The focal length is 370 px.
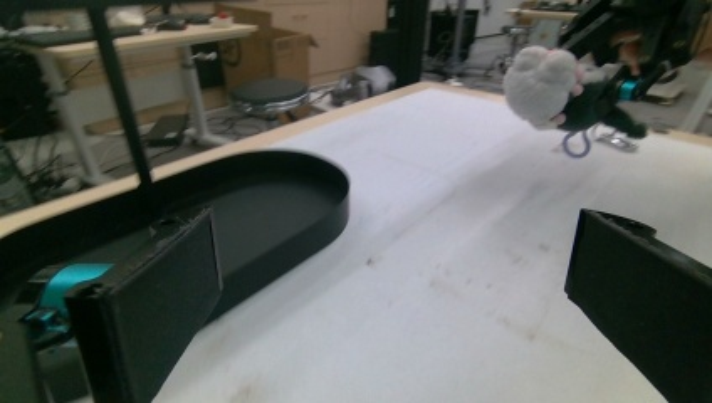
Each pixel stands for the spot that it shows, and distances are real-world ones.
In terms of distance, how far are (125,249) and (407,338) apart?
231mm

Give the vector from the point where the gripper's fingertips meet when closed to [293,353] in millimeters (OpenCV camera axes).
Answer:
(-47, 82, 101)

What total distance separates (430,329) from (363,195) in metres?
0.169

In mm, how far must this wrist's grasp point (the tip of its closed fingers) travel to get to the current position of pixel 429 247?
194

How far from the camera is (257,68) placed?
2.259 m

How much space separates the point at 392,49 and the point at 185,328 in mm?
3416

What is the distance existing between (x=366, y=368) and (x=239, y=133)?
2231 mm

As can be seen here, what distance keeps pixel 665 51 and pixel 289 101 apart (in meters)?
1.200

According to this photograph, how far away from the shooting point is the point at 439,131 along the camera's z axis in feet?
1.713

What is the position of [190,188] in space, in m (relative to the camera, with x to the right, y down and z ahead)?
(-0.160, -0.012, 0.351)

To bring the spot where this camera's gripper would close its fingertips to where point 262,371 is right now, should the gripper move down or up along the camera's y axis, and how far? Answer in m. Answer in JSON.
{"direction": "down", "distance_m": 0.088}

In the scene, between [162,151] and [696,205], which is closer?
[696,205]

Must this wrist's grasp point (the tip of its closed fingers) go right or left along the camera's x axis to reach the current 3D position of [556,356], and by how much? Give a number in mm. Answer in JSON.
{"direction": "right", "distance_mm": 109}

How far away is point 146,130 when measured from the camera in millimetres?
2238

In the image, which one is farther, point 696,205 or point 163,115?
point 163,115

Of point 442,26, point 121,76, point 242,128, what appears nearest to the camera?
point 121,76

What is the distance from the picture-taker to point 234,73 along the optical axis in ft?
7.903

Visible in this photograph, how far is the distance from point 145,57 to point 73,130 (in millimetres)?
498

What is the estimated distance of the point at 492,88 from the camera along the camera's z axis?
3.257 metres

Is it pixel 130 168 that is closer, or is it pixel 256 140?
pixel 256 140

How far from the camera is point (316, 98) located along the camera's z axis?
2.792 metres

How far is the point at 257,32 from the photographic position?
6.990ft

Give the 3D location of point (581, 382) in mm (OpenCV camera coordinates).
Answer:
(125, 100, 200)

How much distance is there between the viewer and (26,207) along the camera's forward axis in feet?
4.286

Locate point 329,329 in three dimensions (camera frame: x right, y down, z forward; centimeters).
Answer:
(-1.7, 8.1, 22.9)

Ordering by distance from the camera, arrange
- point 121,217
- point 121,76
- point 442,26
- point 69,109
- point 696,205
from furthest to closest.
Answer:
point 442,26 → point 69,109 → point 696,205 → point 121,217 → point 121,76

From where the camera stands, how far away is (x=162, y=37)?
130.2 centimetres
